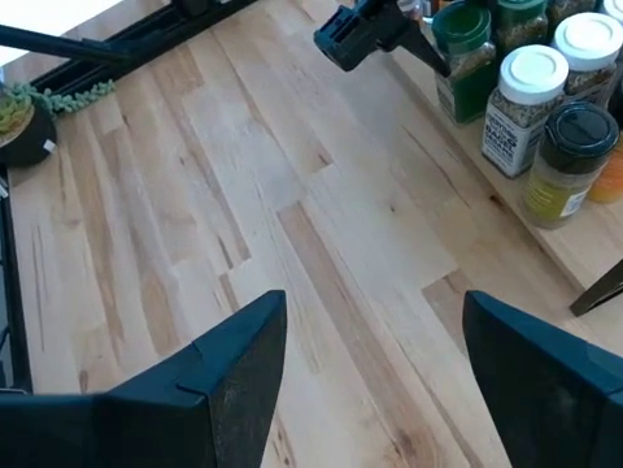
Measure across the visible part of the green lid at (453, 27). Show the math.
True size ≈ 4.3 cm
Endpoints: (432, 27), (489, 27)
Apparent size = 489 - 432 = 57 px
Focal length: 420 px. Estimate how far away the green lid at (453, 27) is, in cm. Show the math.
Depth = focal length × true size / apparent size = 420 × 4.3 / 57 = 31.7 cm
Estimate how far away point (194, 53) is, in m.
0.623
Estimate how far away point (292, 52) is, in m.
0.578
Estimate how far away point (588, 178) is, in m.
0.285
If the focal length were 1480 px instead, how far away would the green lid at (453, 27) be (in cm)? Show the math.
Depth = focal length × true size / apparent size = 1480 × 4.3 / 57 = 111.6 cm
